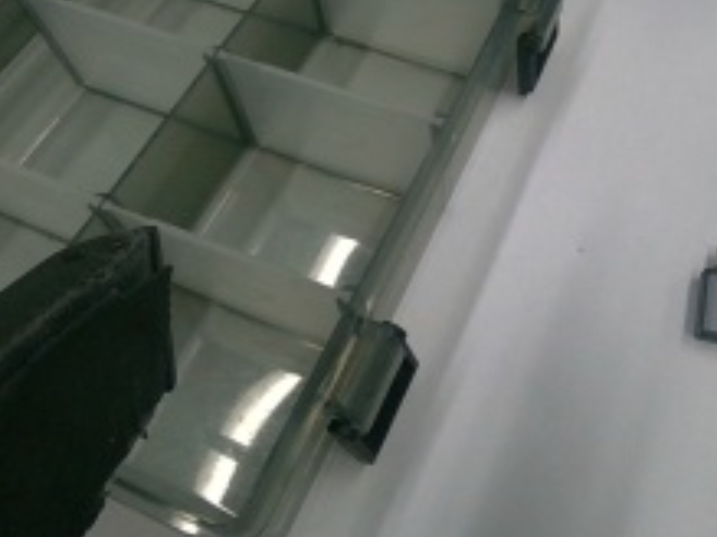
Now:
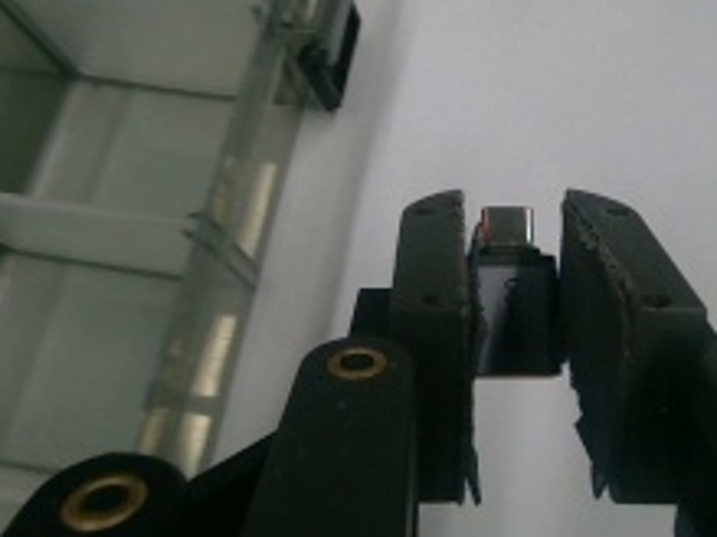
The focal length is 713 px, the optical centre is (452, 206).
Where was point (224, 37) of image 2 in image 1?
[465, 14]
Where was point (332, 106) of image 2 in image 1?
[525, 90]
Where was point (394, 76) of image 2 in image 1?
[574, 83]
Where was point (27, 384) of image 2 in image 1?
[249, 245]
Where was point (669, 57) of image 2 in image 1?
out of view
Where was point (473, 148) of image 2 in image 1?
[631, 147]
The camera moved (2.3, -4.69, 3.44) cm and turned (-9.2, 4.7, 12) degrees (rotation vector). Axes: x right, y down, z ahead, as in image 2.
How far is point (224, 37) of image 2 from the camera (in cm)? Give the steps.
Same point in image 1: (465, 14)
Lens distortion: small
Without the rotation = (465, 14) rotated by (9.2, -4.7, -12) degrees = (350, -108)
Shift in y = -108 - 37 = -145 px
Pixels from centre = -108 - 206 = -314 px
Depth = (focal length * move down - pixels from centre * move ahead) / shift = (713 * (-4.69) - (-314) * 3.44) / (-145) = (-3343.97 - (-1080.16)) / (-145) = -2263.81 / (-145) = 15.6 cm
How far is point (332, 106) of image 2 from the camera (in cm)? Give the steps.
Same point in image 1: (525, 90)
Lens distortion: small
Without the rotation = (525, 90) rotated by (9.2, -4.7, -12) degrees = (429, -37)
Shift in y = -37 - 106 = -143 px
Pixels from centre = -37 - 206 = -243 px
Depth = (focal length * move down - pixels from centre * move ahead) / shift = (713 * (-4.69) - (-243) * 3.44) / (-143) = (-3343.97 - (-835.92)) / (-143) = -2508.05 / (-143) = 17.5 cm
